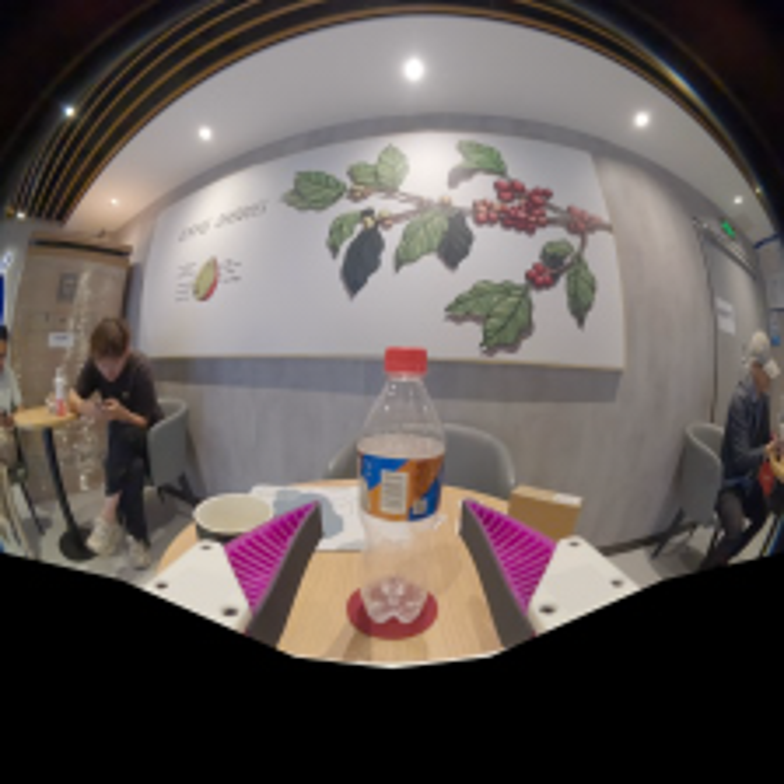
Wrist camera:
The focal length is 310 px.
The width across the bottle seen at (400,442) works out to 5 cm.
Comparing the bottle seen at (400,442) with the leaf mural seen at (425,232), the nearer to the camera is the bottle.
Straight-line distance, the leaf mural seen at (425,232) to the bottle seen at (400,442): 127 cm.
